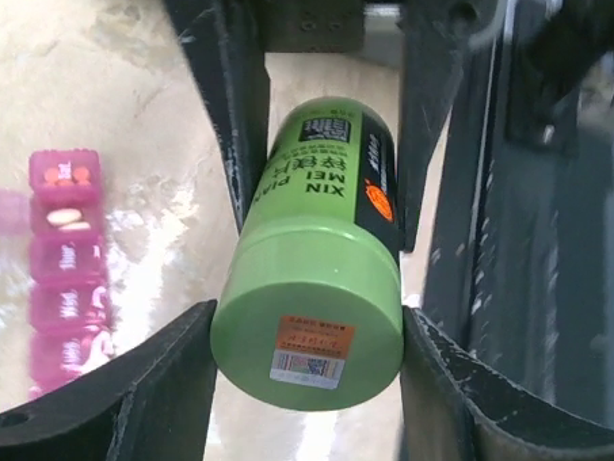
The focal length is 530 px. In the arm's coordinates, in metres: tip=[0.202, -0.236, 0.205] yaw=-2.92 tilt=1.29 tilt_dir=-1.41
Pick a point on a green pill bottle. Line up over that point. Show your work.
Green pill bottle: at (307, 324)
Spot straight below the gripper: (308, 320)
Error right in the image ≈ -0.004 m
Error up in the image ≈ -0.008 m
Image right, in the arm's axes = (cos(yaw), sin(yaw)) = (cos(-2.92), sin(-2.92)) = (-0.976, -0.220)
Image up, in the arm's axes = (-sin(yaw), cos(yaw)) = (0.220, -0.976)
Move = error right * image right + error up * image up = -0.004 * (-0.976, -0.220) + (-0.008) * (0.220, -0.976) = (0.002, 0.009) m
Target = tip + move = (0.202, -0.236) + (0.002, 0.009) = (0.204, -0.227) m
Distance to move = sqrt(0.002^2 + 0.009^2) = 0.009 m
Lined up to begin with (within 0.02 m)? 0.009 < 0.02, so yes
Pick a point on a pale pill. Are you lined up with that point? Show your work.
Pale pill: at (63, 216)
Spot straight below the gripper: (308, 320)
Error right in the image ≈ -0.125 m
Error up in the image ≈ 0.108 m
Image right, in the arm's axes = (cos(yaw), sin(yaw)) = (cos(-2.92), sin(-2.92)) = (-0.976, -0.220)
Image up, in the arm's axes = (-sin(yaw), cos(yaw)) = (0.220, -0.976)
Move = error right * image right + error up * image up = -0.125 * (-0.976, -0.220) + 0.108 * (0.220, -0.976) = (0.146, -0.078) m
Target = tip + move = (0.202, -0.236) + (0.146, -0.078) = (0.348, -0.314) m
Distance to move = sqrt(0.146^2 + (-0.078)^2) = 0.166 m
Lined up (within 0.02 m)? 0.166 >= 0.02, so no
